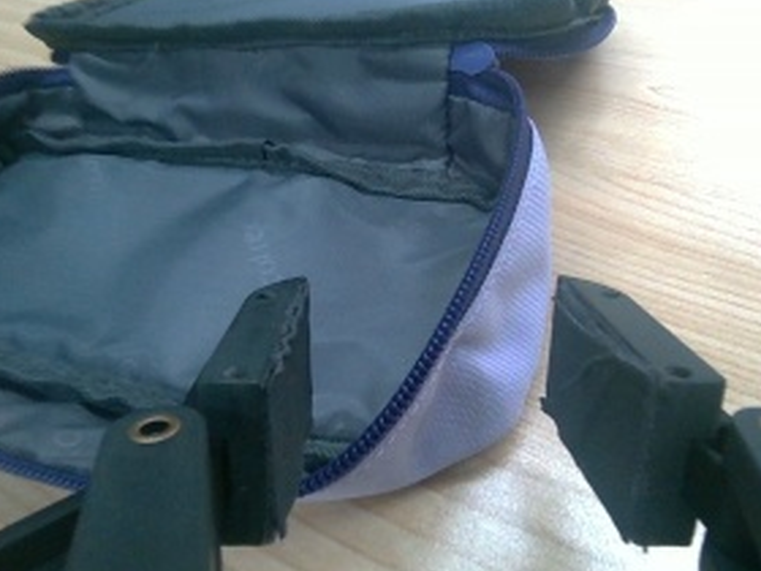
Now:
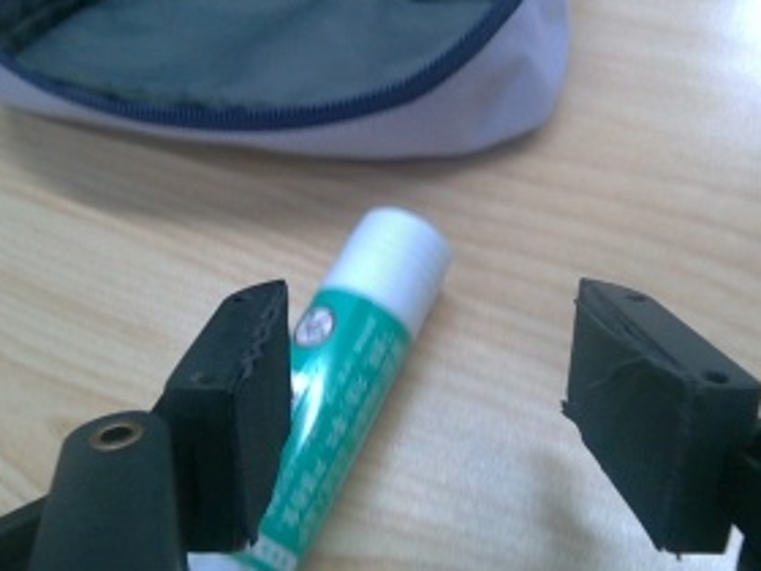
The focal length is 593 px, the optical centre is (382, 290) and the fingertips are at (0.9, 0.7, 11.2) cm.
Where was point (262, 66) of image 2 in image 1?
[169, 298]
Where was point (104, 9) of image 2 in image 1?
out of view
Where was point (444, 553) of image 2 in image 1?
out of view
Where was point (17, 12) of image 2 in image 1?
out of view
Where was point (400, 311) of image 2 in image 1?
out of view
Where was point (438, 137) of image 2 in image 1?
[372, 478]
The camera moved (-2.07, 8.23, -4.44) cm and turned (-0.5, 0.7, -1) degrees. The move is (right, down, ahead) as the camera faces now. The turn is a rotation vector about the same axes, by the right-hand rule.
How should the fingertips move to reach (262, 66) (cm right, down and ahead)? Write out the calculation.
Same point in image 1: (169, 298)
Lens distortion: small
Corrected for the turn = (169, 298) rotated by (0.5, -0.7, 1) degrees = (161, 289)
Parallax in y = 289 − 66 = 223 px
Pixels from centre = 289 − 290 = -1 px
Depth = (focal length × move down − pixels from centre × move ahead) / parallax = (593 × 8.23 − (-1) × (-4.44)) / 223 = (4880.39 − 4.44) / 223 = 4875.95 / 223 = 21.9 cm
Right of the camera = (x − centre x) × depth / focal length = (262 − 382) × 21.9 / 593 = -4.4 cm
Down from the camera = (y − centre y) × depth / focal length = (66 − 290) × 21.9 / 593 = -8.3 cm
From the fingertips = (right, down, depth) − fingertips = (-4.4, -8.3, 21.9) − (0.9, 0.7, 11.2) = (-5.3, -9.0, 10.7) cm
Is that point where the fingertips would close? no
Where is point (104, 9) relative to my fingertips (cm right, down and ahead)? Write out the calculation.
Same point in image 1: out of view, so can't triangulate
Depth ≈ 25.9 cm
Right of the camera ≈ -12.3 cm
Down from the camera ≈ -12.4 cm
From the fingertips = (right, down, depth) − fingertips = (-12.3, -12.4, 25.9) − (0.9, 0.7, 11.2) = (-13.2, -13.1, 14.7) cm
Is that point where the fingertips would close? no
